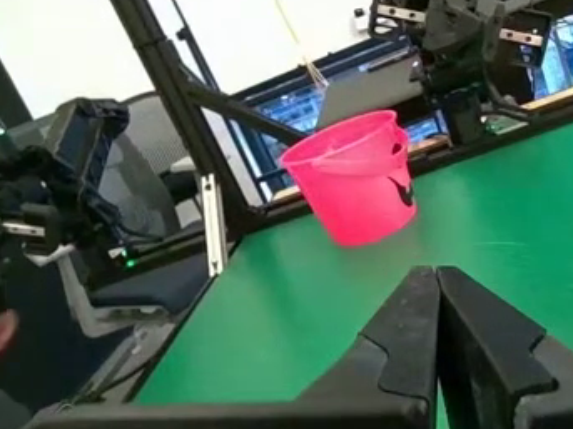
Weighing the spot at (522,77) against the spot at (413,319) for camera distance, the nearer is the spot at (413,319).
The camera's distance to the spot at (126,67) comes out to 3302 millimetres.
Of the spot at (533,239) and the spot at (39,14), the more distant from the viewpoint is the spot at (39,14).
